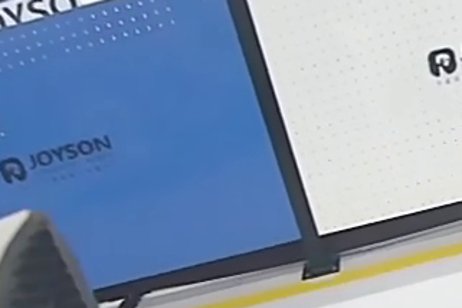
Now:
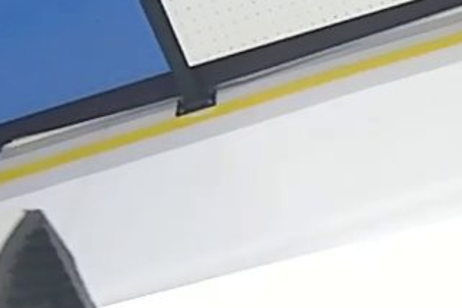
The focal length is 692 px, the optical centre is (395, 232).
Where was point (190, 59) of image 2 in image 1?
[321, 229]
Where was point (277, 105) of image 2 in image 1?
[396, 277]
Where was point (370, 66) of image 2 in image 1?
out of view
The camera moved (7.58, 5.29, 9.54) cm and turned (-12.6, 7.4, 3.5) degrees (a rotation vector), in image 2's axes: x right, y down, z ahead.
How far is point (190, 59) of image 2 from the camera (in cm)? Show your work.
In image 1: (321, 229)
Lens distortion: small
Without the rotation = (321, 229) rotated by (12.6, -7.4, -3.5) degrees = (221, 80)
Parallax in x = 221 - 190 = 31 px
Pixels from centre = 221 - 395 = -174 px
Depth = (focal length * move right - pixels from centre * move ahead) / parallax = (692 * 7.58 - (-174) * 9.54) / 31 = (5245.36 - (-1659.96)) / 31 = 6905.32 / 31 = 222.8 cm
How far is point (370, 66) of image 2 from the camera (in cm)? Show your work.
In image 1: out of view, so can't triangulate
Depth by eye: about 221.3 cm
